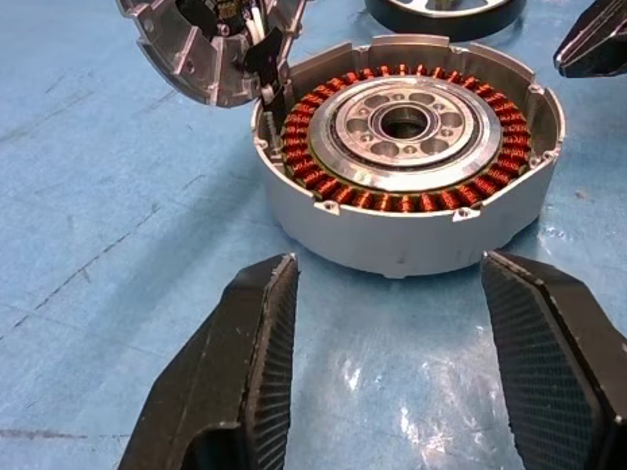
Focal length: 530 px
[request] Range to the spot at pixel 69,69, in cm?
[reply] 26.8 cm
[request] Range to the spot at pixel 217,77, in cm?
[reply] 14.6 cm
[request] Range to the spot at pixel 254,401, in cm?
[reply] 6.6 cm
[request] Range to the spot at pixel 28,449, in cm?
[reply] 13.3 cm
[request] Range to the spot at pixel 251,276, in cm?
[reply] 9.8 cm
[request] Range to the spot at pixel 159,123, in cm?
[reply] 22.7 cm
